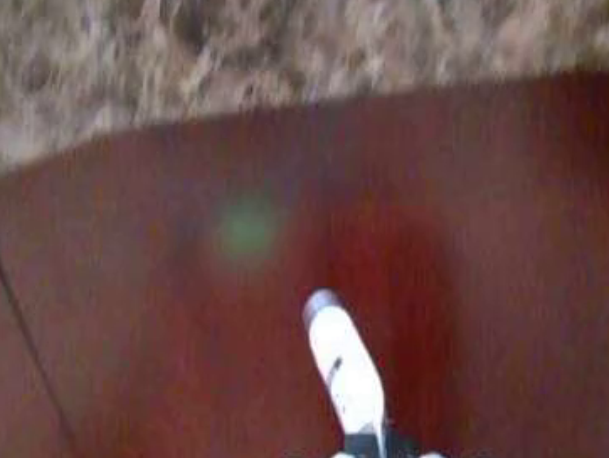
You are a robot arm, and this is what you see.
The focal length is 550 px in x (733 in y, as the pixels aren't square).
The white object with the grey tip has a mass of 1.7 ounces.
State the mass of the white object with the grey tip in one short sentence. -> Its mass is 1.7 ounces.
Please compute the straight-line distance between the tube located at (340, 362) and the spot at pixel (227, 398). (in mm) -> 321
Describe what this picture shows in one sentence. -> A white tube-like object with a grey tip is seen over a reddish-brown surface with a blurry green spot, with a mottled beige, carpet-like area along the top.
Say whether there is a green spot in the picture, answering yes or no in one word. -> Yes
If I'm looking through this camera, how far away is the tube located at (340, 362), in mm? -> 254
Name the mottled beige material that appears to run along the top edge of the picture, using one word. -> Carpet
